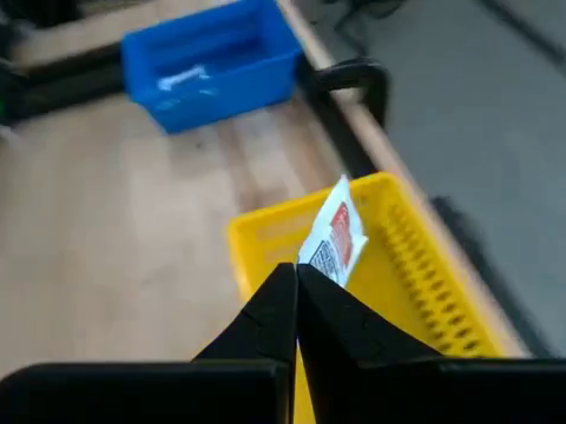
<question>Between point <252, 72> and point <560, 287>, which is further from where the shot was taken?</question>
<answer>Point <560, 287></answer>
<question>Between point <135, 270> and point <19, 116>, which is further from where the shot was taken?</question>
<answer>Point <19, 116></answer>
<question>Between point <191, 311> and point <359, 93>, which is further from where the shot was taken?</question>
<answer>Point <359, 93></answer>
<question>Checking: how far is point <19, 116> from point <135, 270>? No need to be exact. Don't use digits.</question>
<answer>Twenty-six centimetres</answer>
